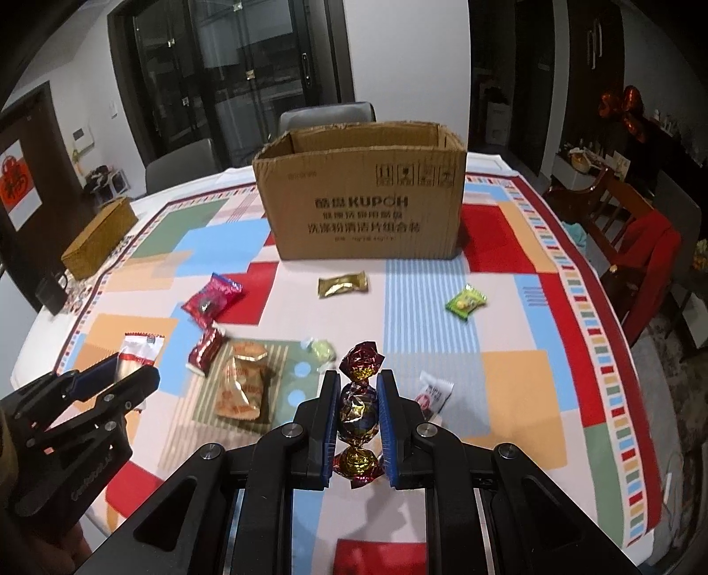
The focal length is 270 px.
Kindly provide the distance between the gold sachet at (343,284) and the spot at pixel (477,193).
35.3 cm

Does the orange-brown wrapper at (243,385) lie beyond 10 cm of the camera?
yep

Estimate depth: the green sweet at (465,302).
28.2 cm

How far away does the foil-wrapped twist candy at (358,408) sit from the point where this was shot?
10.0 cm

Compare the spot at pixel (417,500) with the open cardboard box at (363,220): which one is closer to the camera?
the spot at pixel (417,500)

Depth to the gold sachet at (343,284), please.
32.1 cm

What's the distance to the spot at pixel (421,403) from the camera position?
21.3 cm

